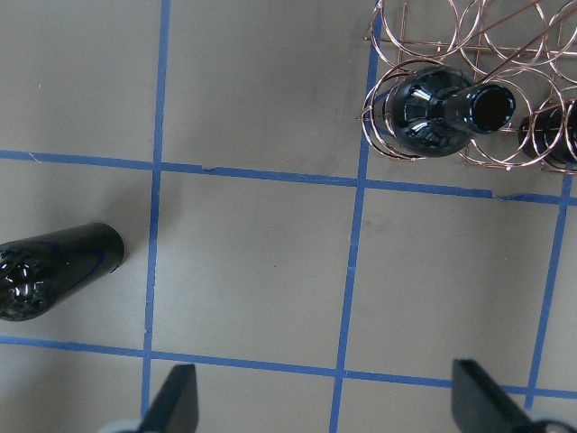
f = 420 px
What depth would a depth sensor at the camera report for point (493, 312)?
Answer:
Approx. 20.0 inches
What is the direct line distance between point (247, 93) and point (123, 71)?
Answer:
Approx. 5.8 inches
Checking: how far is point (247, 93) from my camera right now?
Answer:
Approx. 19.2 inches
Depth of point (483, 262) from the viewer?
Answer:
Approx. 19.7 inches
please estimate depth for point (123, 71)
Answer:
Approx. 19.3 inches
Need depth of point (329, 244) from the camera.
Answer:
Approx. 19.9 inches
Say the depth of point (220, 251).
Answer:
Approx. 20.2 inches
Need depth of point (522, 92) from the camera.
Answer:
Approx. 18.5 inches
